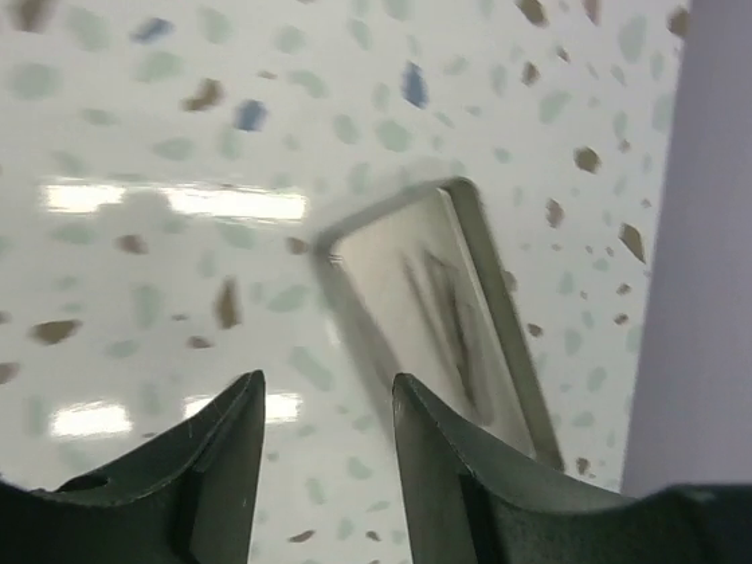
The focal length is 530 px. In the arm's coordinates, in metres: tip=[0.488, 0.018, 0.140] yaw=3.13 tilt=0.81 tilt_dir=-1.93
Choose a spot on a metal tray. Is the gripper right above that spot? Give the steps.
Metal tray: pixel (410, 267)
Where the gripper would land: (245, 327)
Gap right in the image ≈ 0.092 m
Gap up in the image ≈ 0.030 m
Image right, in the arm's axes = (cos(yaw), sin(yaw)) = (cos(3.13), sin(3.13)) = (-1.000, 0.012)
Image up, in the arm's axes = (-sin(yaw), cos(yaw)) = (-0.012, -1.000)
Move = gap right * image right + gap up * image up = 0.092 * (-1.000, 0.012) + 0.030 * (-0.012, -1.000) = (-0.092, -0.029) m
Target = tip + move = (0.488, 0.018) + (-0.092, -0.029) = (0.396, -0.011) m
Distance to move = sqrt((-0.092)^2 + (-0.029)^2) = 0.096 m
Lined up (within 0.02 m)? 0.096 >= 0.02, so no
